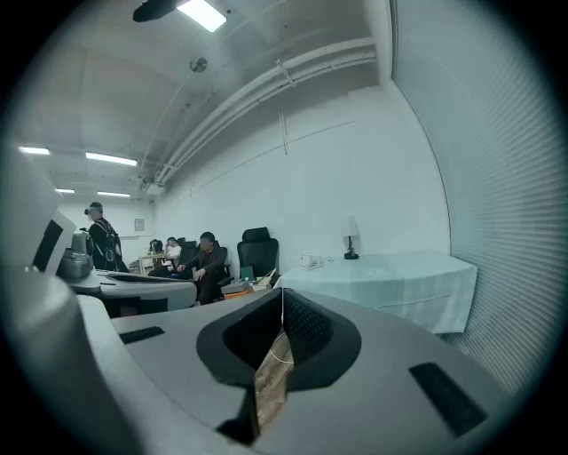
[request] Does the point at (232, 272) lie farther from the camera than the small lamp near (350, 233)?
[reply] Yes.
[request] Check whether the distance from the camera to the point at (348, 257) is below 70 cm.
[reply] No.
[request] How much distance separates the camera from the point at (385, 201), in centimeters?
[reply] About 104.0 cm.
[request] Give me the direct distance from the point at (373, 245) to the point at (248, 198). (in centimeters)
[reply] About 157.1 cm.
